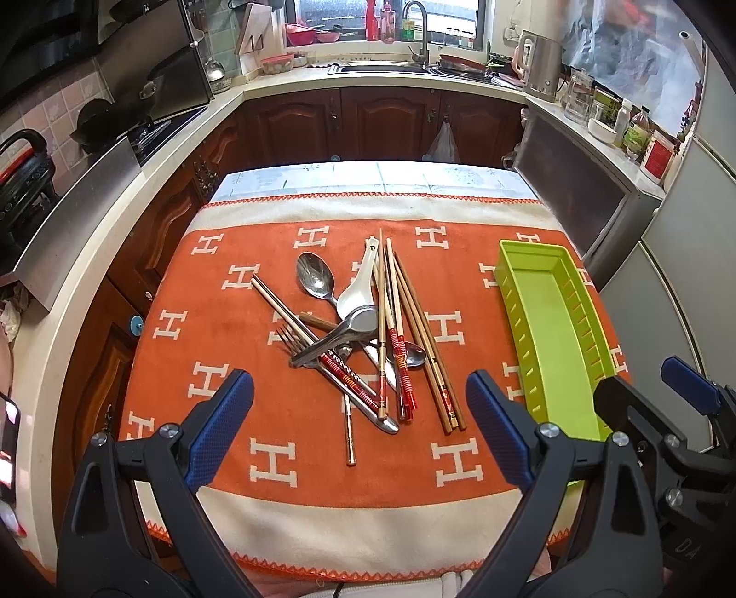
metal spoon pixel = [315, 278]
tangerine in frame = N.
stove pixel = [152, 131]
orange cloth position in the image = [221, 350]
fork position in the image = [295, 338]
